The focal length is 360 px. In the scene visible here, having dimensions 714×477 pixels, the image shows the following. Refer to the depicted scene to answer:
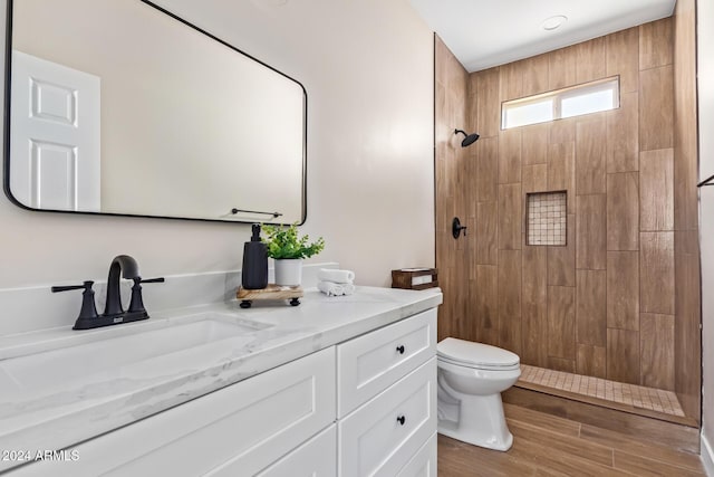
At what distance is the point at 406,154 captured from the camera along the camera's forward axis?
7.67 feet

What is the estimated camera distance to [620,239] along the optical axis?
2.64 meters

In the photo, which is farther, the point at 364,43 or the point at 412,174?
the point at 412,174

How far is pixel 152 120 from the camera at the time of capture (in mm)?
1061

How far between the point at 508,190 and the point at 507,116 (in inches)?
26.1

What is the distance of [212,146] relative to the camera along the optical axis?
1.22m

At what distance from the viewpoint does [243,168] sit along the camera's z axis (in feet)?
4.33

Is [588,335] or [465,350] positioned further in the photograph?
[588,335]

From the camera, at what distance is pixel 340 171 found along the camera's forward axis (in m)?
1.76

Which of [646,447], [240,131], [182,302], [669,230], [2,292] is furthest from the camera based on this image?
[669,230]

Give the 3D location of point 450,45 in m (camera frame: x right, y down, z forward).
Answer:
(0.75, -1.55, 2.88)

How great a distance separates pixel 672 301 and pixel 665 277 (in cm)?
17

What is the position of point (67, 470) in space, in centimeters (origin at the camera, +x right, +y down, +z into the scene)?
(-36, 29, 44)

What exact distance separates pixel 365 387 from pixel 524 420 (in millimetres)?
1786

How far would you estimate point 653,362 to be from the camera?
8.30ft

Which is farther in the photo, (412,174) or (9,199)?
(412,174)

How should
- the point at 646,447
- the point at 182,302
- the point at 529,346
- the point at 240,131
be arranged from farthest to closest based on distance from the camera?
the point at 529,346, the point at 646,447, the point at 240,131, the point at 182,302

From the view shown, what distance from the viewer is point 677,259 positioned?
2393mm

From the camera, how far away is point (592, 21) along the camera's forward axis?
101 inches

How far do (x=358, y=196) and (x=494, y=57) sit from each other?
6.95 ft

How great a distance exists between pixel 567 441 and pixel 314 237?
1.83 meters

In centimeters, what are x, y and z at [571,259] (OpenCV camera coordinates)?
(169, 17, 282)

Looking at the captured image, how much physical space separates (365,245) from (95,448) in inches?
60.4
